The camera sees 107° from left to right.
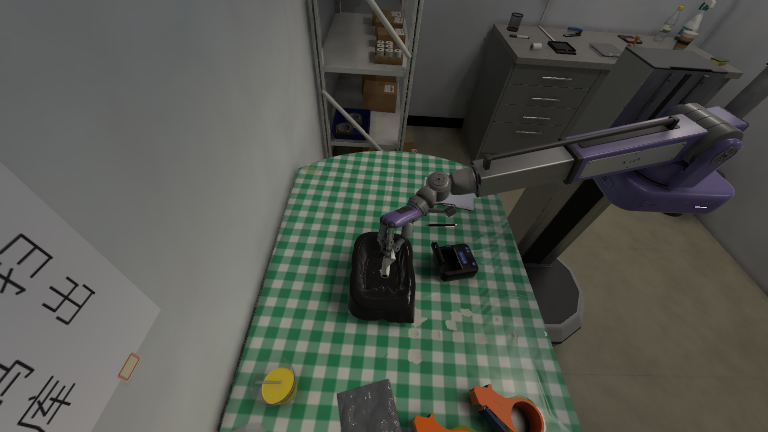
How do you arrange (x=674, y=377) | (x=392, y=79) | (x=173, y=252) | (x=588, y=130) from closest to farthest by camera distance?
1. (x=173, y=252)
2. (x=588, y=130)
3. (x=674, y=377)
4. (x=392, y=79)

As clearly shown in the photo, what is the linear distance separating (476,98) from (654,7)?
4.402 ft

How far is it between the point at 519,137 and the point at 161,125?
2.362 metres

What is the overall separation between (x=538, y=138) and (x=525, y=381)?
2041 mm

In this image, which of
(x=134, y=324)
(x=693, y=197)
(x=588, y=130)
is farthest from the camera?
(x=588, y=130)

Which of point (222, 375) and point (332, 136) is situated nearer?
point (222, 375)

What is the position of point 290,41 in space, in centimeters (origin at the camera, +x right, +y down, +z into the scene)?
(-35.5, -66.2, 108.2)

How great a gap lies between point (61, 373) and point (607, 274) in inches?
94.39

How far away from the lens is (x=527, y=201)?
134.6 centimetres

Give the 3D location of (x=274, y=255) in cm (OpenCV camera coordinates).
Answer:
(-36.3, 13.1, 94.4)

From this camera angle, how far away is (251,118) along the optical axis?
0.770 meters

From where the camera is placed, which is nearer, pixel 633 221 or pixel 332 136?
pixel 332 136

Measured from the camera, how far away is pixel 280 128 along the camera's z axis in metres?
1.010

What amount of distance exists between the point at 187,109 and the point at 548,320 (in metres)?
1.598

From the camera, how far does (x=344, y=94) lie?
7.296ft

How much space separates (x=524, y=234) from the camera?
4.464ft

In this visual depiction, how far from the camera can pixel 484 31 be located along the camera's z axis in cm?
221.1

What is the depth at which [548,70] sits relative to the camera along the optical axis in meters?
1.871

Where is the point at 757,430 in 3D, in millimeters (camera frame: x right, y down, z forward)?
(1777, 1021, 1356)

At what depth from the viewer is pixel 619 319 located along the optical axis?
167.0cm

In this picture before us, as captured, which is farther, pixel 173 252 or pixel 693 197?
pixel 693 197

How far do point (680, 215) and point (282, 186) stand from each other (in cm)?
295.4

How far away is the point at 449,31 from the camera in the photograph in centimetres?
221.2
